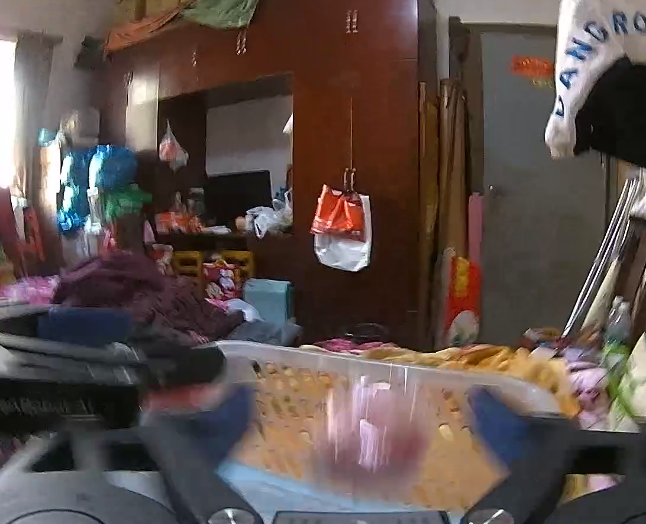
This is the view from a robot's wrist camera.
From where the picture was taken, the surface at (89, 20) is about 3.37 m away.
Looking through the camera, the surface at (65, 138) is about 3.12 m away.
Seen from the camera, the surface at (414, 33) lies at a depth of 2.24 m.
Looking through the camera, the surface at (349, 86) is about 2.44 m away.
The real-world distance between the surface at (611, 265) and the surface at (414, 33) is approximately 1.65 m.
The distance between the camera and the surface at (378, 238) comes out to 2.49 m.
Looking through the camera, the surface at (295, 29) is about 2.52 m away.
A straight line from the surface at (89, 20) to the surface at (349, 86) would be 2.94 m long.
